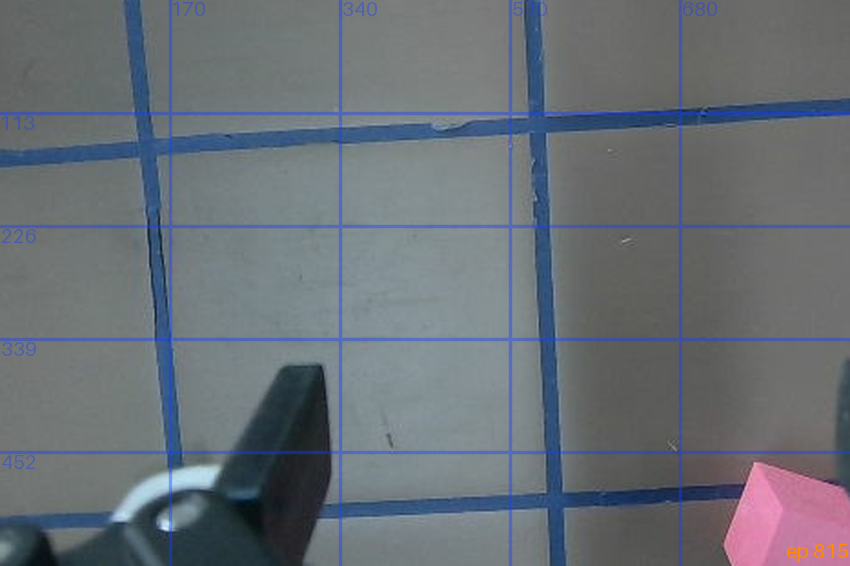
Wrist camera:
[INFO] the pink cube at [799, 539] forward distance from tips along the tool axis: 10 inches
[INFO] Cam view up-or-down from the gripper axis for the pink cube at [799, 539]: down
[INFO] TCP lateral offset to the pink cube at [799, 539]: right: 5 inches
